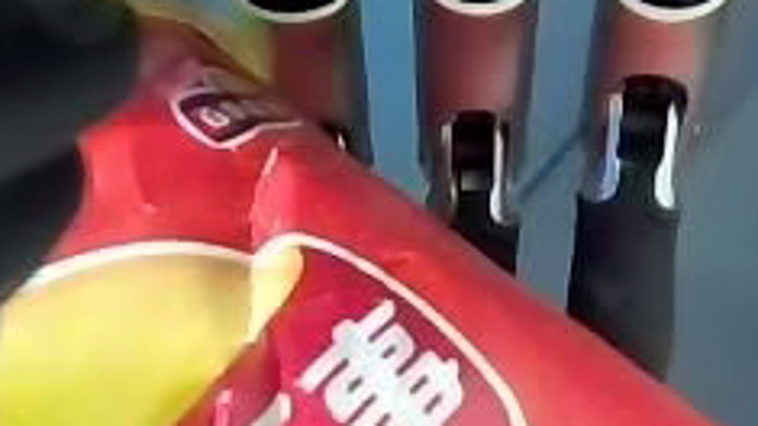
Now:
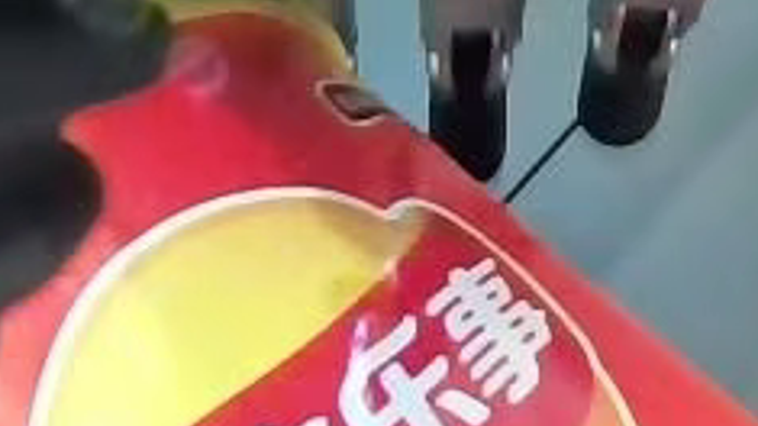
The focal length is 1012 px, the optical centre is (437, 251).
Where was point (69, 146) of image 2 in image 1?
on the gripper
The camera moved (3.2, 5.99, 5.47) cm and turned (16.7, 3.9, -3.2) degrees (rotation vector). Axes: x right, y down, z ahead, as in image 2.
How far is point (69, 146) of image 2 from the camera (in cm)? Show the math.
Match in image 1: it moves with the camera, so can't triangulate
Estimated depth: about 6.6 cm
